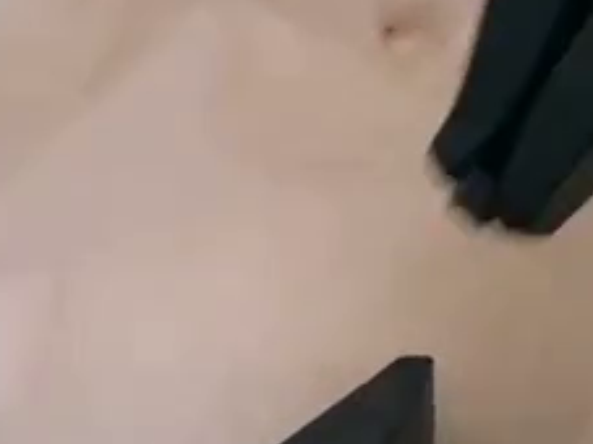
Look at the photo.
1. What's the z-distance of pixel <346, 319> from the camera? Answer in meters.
0.119 m
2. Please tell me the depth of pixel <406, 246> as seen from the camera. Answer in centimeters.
12.4 cm
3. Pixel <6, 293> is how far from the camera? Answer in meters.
0.123 m
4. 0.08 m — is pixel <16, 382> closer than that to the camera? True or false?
False
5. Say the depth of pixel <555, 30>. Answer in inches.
3.0 in
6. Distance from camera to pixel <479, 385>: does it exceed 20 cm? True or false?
False
